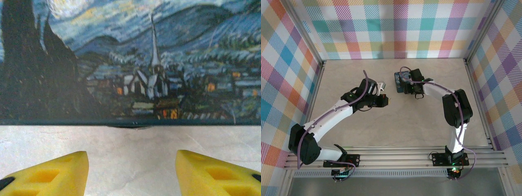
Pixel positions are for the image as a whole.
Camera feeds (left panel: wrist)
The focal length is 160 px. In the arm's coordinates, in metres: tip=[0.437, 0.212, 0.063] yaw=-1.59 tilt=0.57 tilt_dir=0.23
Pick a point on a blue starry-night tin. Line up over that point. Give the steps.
Blue starry-night tin: pixel (134, 61)
Where the gripper would land: (139, 143)
Gap right in the image ≈ 0.007 m (as if seen from straight overhead; perspective puts the point's pixel left of the landing spot)
Gap up in the image ≈ 0.047 m
Image right, in the arm's axes = (cos(yaw), sin(yaw)) = (cos(-1.59), sin(-1.59)) = (-0.019, -1.000)
Image up, in the arm's axes = (-sin(yaw), cos(yaw)) = (1.000, -0.019)
Move = gap right · image right + gap up · image up = 0.007 · (-0.019, -1.000) + 0.047 · (1.000, -0.019) = (0.047, -0.008) m
Goal = tip + move = (0.437, 0.212) + (0.047, -0.008) = (0.484, 0.204) m
Length of the move = √(0.047² + (-0.008)²) = 0.048 m
Lined up before the move (within 0.02 m)? 0.048 ≥ 0.02, so no
